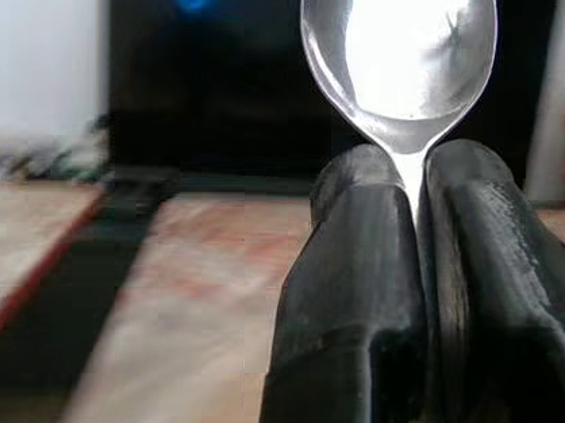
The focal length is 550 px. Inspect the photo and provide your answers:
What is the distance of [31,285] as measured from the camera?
55.6 cm

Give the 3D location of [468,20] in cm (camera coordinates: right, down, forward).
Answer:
(3.8, -3.9, 10.7)

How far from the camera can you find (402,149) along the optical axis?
0.334 ft

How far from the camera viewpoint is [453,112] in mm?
104

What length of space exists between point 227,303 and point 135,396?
14.7 cm

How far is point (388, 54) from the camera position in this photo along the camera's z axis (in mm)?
106

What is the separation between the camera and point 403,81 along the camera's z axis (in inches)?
4.17

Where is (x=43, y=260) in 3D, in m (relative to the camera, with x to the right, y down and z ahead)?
(-0.254, 0.052, 0.611)

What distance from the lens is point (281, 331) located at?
2.79 inches

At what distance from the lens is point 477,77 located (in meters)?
0.106

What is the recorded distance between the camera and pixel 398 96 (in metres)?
0.106

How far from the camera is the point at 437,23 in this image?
0.107 m

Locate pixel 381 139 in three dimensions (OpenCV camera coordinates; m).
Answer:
(0.019, -0.014, 0.103)

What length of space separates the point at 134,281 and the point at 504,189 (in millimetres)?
523
